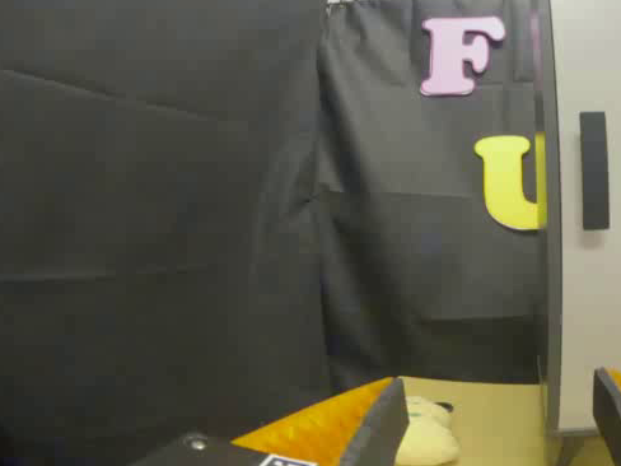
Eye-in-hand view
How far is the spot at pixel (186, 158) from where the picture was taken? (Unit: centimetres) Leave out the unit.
93.4
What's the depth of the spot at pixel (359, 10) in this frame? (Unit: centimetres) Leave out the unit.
129.5
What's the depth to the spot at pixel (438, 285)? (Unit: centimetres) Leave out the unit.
110.0
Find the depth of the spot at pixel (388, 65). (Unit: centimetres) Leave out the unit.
123.3
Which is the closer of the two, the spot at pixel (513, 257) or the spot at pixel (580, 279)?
spot at pixel (580, 279)
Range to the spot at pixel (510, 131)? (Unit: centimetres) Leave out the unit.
106.5
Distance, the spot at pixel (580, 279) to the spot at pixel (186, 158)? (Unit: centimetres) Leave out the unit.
85.3
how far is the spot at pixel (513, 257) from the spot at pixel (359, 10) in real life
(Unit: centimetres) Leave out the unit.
112.2
